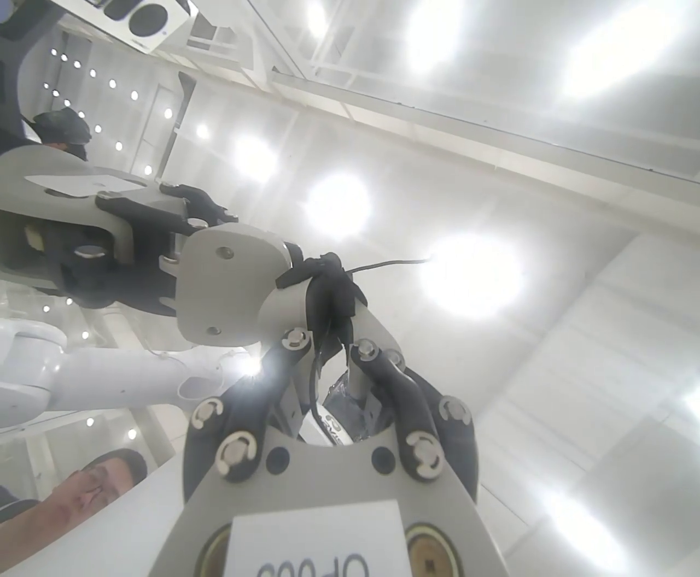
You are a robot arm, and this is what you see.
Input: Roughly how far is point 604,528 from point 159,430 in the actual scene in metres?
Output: Around 7.5 m.
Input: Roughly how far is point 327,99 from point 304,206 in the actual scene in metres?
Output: Around 2.1 m.
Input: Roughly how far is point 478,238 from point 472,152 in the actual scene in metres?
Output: Around 1.6 m.
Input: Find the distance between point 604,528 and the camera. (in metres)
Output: Around 3.4 m.
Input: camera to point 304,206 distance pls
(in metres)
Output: Around 5.6 m.
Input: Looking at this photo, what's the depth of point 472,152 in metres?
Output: Around 4.5 m.
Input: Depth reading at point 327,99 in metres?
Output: Around 4.9 m.
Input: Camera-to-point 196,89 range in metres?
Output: Around 5.3 m.
